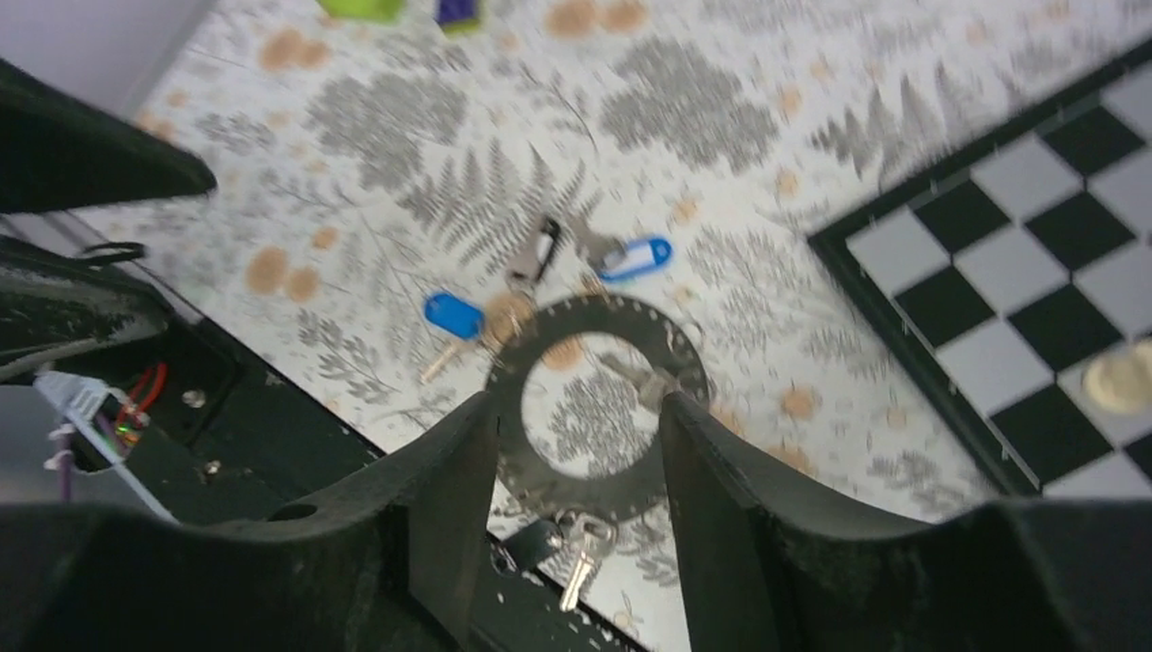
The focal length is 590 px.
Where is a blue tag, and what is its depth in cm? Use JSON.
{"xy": [450, 313], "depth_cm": 39.2}
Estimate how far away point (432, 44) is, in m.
0.473
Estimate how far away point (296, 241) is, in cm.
45.5
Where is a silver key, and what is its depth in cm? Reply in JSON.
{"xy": [594, 533], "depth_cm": 32.9}
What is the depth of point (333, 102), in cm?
48.8
